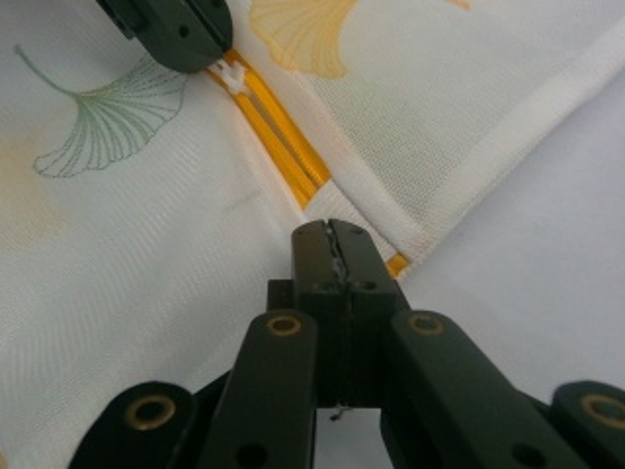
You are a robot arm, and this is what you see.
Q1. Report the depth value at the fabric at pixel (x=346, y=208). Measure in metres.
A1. Around 0.105 m.

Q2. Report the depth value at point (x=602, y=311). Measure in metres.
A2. Around 0.110 m.

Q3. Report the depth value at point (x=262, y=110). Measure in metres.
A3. Around 0.128 m.

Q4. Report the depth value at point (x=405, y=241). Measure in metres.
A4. Around 0.104 m.

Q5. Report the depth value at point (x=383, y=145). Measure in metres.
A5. Around 0.122 m.

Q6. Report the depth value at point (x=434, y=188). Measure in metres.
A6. Around 0.118 m.

